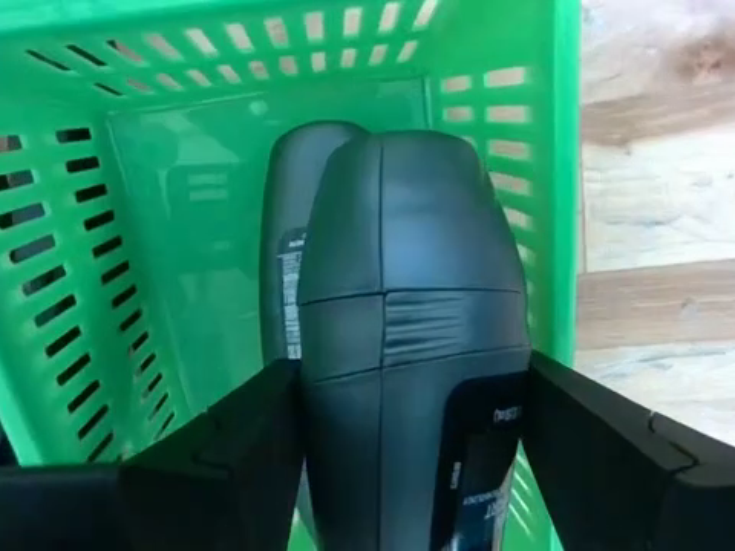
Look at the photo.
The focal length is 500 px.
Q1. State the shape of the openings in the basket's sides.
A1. They are narrow, elongated slots.

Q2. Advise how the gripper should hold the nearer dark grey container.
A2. Grip it firmly but gently by its sides, so it doesn't slip or get squeezed too hard.

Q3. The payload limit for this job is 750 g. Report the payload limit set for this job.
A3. 750 g

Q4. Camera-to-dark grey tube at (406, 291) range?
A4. Approximately 3.2 inches.

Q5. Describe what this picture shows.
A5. Black gripper fingers are on either side of a dark grey container above a green plastic basket, with a similar container lying inside and a wood-patterned surface to the right.

